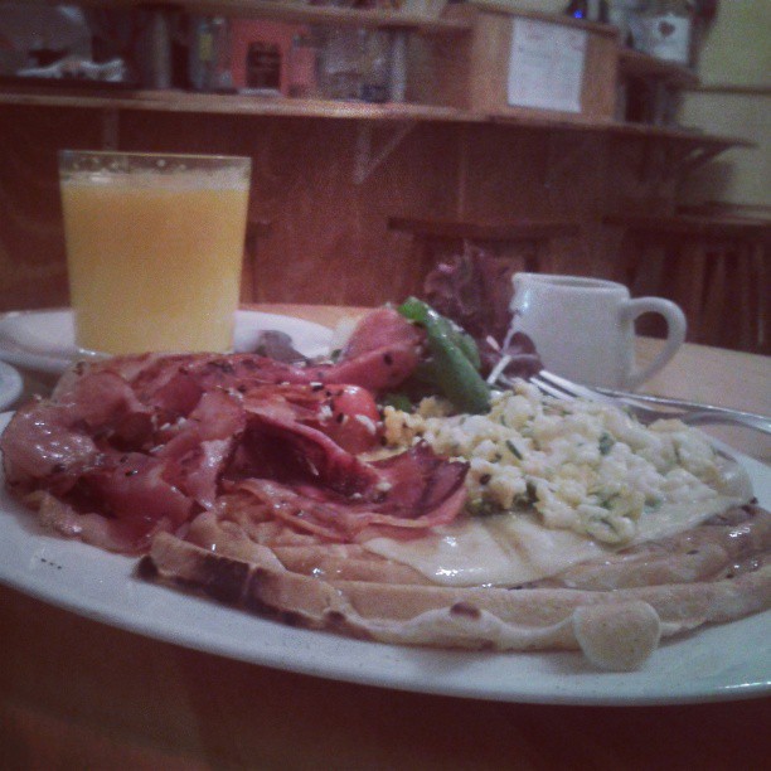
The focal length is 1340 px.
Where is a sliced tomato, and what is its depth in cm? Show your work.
Location: (352, 417)
Endpoints: (338, 386), (364, 450)
Apparent size = sqrt((364 - 338)**2 + (450 - 386)**2) = 69 px
True size ~ 2.5 cm
Depth = focal length * true size / apparent size = 1340 * 2.5 / 69 = 48.6 cm
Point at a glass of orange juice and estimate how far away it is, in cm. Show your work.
Location: (153, 248)
Endpoints: (145, 153), (163, 349)
Apparent size = sqrt((163 - 145)**2 + (349 - 153)**2) = 197 px
True size ~ 9.4 cm
Depth = focal length * true size / apparent size = 1340 * 9.4 / 197 = 63.9 cm
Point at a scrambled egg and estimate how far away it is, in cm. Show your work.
Location: (566, 459)
Endpoints: (387, 428), (717, 484)
Apparent size = sqrt((717 - 387)**2 + (484 - 428)**2) = 335 px
True size ~ 11.5 cm
Depth = focal length * true size / apparent size = 1340 * 11.5 / 335 = 46.0 cm
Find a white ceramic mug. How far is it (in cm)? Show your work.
Location: (590, 328)
Endpoints: (512, 302), (673, 354)
Apparent size = sqrt((673 - 512)**2 + (354 - 302)**2) = 169 px
True size ~ 8.0 cm
Depth = focal length * true size / apparent size = 1340 * 8.0 / 169 = 63.4 cm
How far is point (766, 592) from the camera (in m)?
0.398
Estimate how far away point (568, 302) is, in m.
0.621
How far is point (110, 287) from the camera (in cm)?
63.1
